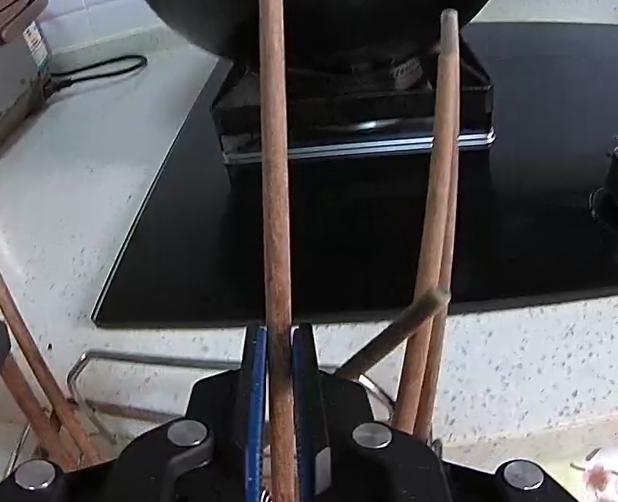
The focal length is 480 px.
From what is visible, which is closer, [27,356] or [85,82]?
[27,356]

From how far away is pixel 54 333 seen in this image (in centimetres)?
27.1

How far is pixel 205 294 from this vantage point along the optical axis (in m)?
0.27

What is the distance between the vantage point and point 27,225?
368 mm

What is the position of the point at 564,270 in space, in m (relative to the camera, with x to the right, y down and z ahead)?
(0.145, 0.013, 0.247)

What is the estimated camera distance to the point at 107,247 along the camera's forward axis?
327 mm

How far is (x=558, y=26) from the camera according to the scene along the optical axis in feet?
1.74

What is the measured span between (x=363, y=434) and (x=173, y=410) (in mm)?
167

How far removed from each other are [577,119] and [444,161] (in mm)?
313

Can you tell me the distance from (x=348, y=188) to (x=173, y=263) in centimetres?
12.7

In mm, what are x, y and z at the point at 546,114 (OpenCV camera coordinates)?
(207, -114, 369)

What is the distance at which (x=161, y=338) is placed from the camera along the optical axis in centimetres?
25.9

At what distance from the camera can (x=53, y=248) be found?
0.34 m

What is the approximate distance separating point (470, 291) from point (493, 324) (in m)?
0.02

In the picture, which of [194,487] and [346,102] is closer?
[194,487]

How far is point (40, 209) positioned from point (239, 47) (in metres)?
0.23

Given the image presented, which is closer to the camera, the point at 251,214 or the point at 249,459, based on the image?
the point at 249,459

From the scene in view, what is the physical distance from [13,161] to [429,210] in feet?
1.68

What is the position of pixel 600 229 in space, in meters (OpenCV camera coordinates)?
(0.182, -0.011, 0.263)

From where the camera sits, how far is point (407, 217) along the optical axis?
0.30 meters

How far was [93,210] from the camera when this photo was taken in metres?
0.36

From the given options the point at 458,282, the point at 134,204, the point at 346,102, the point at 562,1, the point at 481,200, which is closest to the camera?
the point at 458,282

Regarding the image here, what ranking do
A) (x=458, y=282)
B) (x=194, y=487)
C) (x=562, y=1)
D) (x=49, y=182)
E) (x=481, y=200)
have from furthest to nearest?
1. (x=562, y=1)
2. (x=49, y=182)
3. (x=481, y=200)
4. (x=458, y=282)
5. (x=194, y=487)
